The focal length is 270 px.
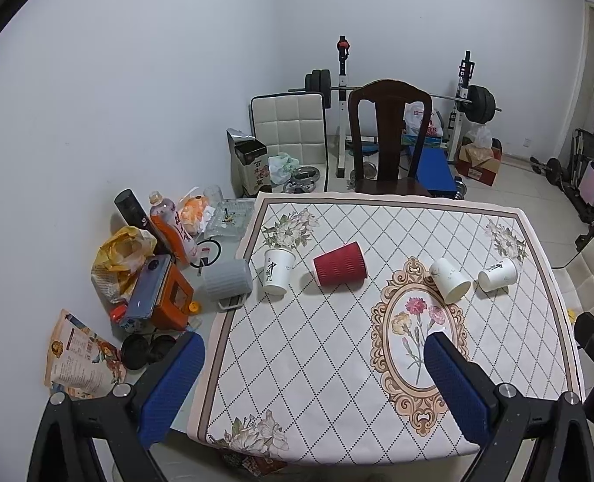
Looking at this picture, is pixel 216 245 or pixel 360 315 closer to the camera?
pixel 360 315

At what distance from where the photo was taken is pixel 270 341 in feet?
1.718

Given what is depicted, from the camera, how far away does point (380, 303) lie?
1.806ft

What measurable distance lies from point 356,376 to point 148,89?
0.893 meters

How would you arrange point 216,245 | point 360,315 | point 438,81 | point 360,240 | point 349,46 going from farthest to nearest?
point 438,81 > point 349,46 > point 216,245 > point 360,240 > point 360,315

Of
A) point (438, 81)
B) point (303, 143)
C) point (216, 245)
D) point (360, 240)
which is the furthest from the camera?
point (438, 81)

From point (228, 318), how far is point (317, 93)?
1211 mm

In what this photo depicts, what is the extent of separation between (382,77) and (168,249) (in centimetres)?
212.1

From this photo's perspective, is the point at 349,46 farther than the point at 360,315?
Yes

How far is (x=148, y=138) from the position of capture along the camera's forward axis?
25.19 inches

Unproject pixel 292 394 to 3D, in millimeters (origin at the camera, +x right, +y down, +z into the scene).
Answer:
(-12, 287, 443)

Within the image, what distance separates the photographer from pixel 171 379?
0.085 m

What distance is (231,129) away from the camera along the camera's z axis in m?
1.164

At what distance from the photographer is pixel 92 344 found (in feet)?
1.396

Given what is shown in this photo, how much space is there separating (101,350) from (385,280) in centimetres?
68.2

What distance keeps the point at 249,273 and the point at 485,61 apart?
2536mm

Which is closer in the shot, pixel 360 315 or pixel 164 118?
pixel 360 315

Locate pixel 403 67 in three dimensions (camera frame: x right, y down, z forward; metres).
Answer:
(0.856, -1.463, 1.749)

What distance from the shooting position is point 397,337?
0.492 m

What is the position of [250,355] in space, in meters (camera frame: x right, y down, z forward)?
(-0.098, 0.233, 0.507)

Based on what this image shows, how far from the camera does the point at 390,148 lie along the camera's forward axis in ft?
4.096

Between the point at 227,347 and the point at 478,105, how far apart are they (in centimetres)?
222.1

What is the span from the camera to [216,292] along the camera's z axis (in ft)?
1.828
